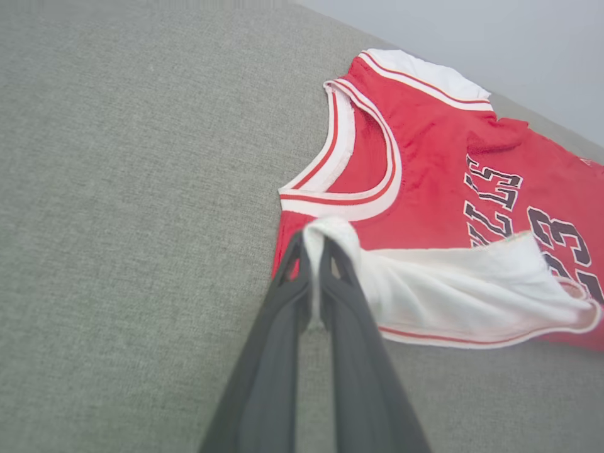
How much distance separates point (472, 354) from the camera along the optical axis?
0.667 ft

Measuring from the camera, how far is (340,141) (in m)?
0.252

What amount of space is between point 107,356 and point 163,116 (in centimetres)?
15.4

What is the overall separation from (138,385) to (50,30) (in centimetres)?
27.4

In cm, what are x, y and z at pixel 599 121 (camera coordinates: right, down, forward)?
(65.9, -23.3, 60.6)

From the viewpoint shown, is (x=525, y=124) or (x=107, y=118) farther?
(x=525, y=124)

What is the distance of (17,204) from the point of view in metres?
0.171

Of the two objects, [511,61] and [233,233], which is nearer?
[233,233]

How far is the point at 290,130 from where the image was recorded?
0.247 m

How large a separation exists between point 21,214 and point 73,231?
28 millimetres

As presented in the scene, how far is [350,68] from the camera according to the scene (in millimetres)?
314

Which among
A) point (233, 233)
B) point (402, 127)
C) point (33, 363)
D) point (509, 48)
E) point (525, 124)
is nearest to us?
point (33, 363)

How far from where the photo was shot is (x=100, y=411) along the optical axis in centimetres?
14.2

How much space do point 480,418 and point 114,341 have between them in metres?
0.217

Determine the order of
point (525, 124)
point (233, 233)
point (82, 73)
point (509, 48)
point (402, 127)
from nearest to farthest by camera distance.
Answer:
point (233, 233), point (82, 73), point (402, 127), point (525, 124), point (509, 48)

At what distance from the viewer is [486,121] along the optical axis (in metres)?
0.320

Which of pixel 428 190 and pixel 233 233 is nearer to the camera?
pixel 233 233

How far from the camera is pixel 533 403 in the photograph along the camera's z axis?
0.202 m

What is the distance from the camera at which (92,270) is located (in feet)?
0.545

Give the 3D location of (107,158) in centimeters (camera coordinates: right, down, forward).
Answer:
(-11.9, -4.2, 19.5)

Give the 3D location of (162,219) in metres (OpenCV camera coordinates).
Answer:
(-0.081, -0.004, 0.186)

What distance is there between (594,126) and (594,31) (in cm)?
23.1

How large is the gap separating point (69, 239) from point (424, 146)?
26.8cm
